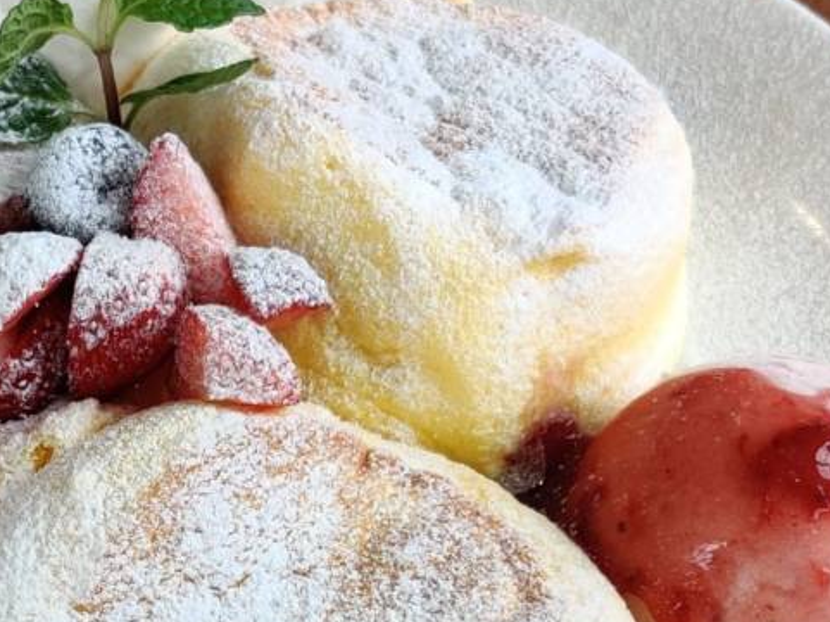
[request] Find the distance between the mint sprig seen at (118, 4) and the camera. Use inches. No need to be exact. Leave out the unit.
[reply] 17
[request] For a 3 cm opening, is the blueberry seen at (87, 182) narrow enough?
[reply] yes
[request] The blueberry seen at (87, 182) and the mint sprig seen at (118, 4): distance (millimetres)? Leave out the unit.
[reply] 32
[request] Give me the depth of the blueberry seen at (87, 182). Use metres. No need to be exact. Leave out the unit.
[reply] 0.42
